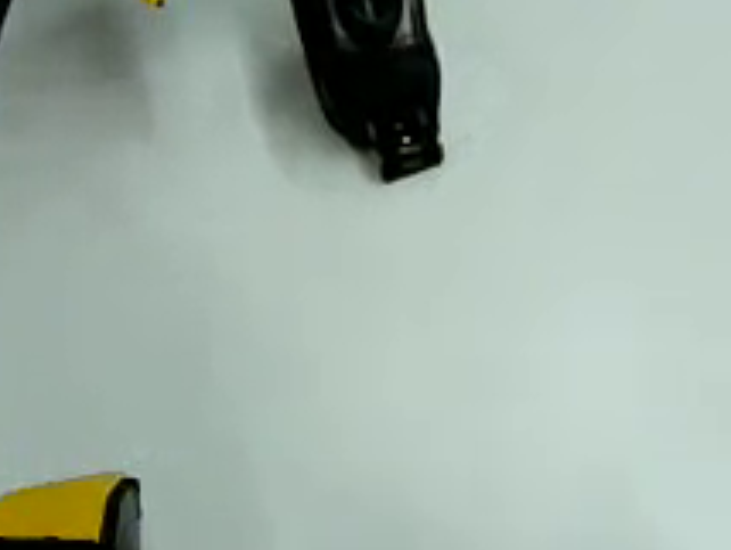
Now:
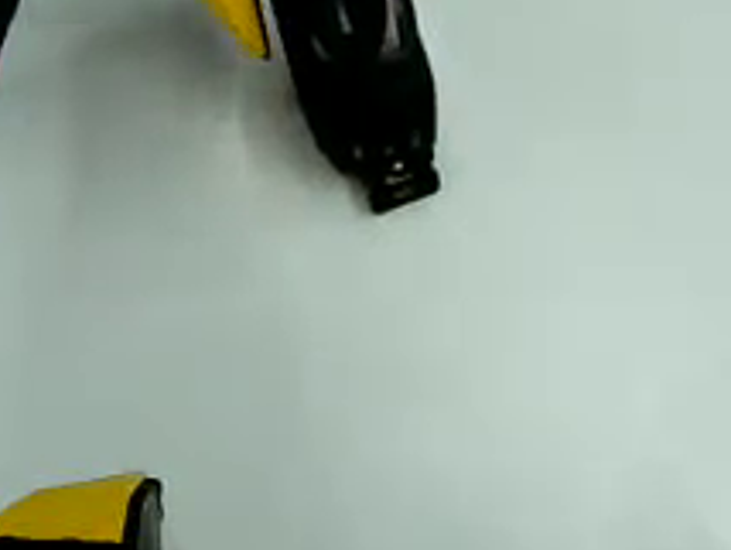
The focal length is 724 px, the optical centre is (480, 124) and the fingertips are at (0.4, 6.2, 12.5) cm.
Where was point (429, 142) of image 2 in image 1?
[434, 119]
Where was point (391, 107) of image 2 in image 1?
[398, 86]
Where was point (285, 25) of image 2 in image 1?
[300, 11]
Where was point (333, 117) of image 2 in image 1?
[344, 96]
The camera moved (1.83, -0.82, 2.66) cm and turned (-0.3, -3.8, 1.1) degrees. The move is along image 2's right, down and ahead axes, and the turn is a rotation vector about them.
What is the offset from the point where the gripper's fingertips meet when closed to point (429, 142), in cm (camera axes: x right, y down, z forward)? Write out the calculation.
In image 1: (434, 119)
Lens distortion: small
Corrected for the turn = (434, 119) rotated by (0.3, 3.8, -1.1) degrees = (482, 116)
Parallax in x = 482 - 429 = 53 px
Pixels from centre = 482 - 480 = 2 px
Depth = (focal length × move right - pixels from centre × move ahead) / parallax = (724 × 1.83 - 2 × 2.66) / 53 = (1324.92 - 5.32) / 53 = 1319.6 / 53 = 24.9 cm
Right of the camera = (x - centre x) × depth / focal length = (429 - 480) × 24.9 / 724 = -1.8 cm
Down from the camera = (y - centre y) × depth / focal length = (142 - 124) × 24.9 / 724 = 0.6 cm
From the fingertips = (right, down, depth) - fingertips = (-1.8, 0.6, 24.9) - (0.4, 6.2, 12.5) = (-2.2, -5.6, 12.4) cm
Would closing now pinch that exact spot? no
